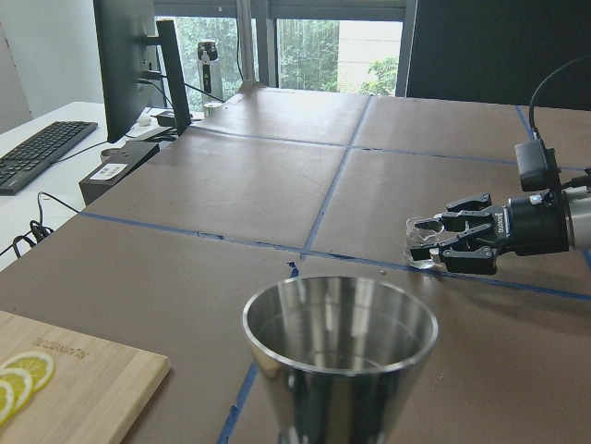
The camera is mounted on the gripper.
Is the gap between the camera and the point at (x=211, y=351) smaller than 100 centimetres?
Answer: yes
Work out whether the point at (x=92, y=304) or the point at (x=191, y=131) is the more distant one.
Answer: the point at (x=191, y=131)
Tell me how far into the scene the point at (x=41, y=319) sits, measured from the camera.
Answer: 52.6 centimetres
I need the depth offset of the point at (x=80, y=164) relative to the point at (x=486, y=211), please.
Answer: 58.7 centimetres
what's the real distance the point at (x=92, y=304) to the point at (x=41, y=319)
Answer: 6.0 centimetres
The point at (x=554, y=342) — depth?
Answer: 48.8 centimetres
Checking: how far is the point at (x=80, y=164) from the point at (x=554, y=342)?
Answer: 111.3 centimetres
